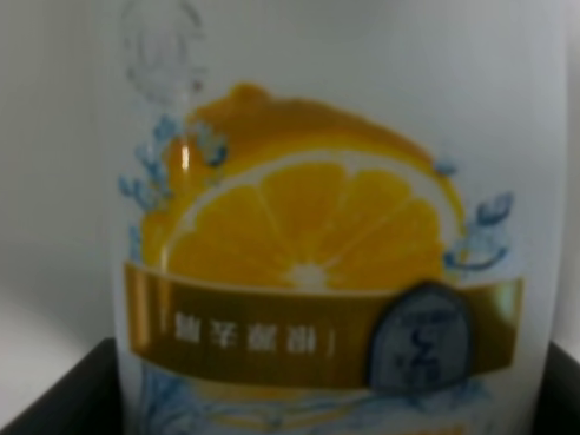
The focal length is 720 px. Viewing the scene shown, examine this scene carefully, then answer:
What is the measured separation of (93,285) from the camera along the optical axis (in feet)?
0.417

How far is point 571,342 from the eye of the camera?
123mm

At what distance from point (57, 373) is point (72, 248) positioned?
0.094 ft

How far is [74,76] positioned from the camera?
0.112 m

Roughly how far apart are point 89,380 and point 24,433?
0.017 meters

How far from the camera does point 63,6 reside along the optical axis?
10.8 cm

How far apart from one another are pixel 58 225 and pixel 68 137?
1.6 centimetres

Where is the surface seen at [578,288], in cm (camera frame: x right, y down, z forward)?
(4.8, 1.2, 11.9)

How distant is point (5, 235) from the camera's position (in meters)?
0.124

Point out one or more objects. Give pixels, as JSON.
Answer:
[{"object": "bottle", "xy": [322, 219]}]

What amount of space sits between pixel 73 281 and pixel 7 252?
0.012 m

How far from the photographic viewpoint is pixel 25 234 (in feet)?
0.407

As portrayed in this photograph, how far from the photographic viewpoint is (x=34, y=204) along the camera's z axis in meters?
0.122

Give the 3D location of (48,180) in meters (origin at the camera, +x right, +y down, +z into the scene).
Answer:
(-0.040, -0.006, 0.120)

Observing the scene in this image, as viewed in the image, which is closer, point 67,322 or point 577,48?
point 577,48

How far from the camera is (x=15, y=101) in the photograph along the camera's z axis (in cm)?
11.5
